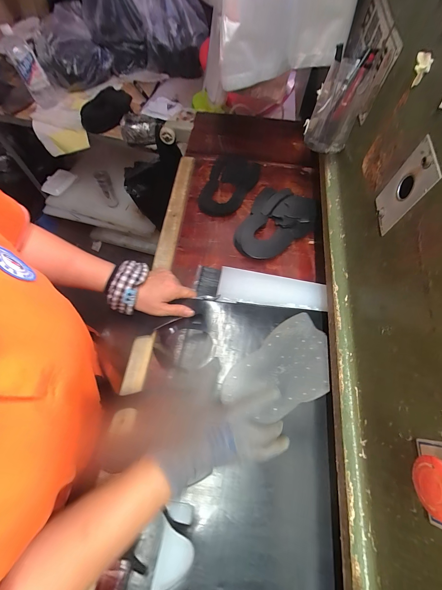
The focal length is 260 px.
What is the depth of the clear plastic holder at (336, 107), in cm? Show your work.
Endpoints: (369, 48), (327, 153)
True size ≈ 19.3 cm
Size in the image = √((369 − 327)² + (153 − 48)²) = 113 px
Depth = focal length × true size ÷ size in the image = 260 × 19.3 ÷ 113 = 44.4 cm
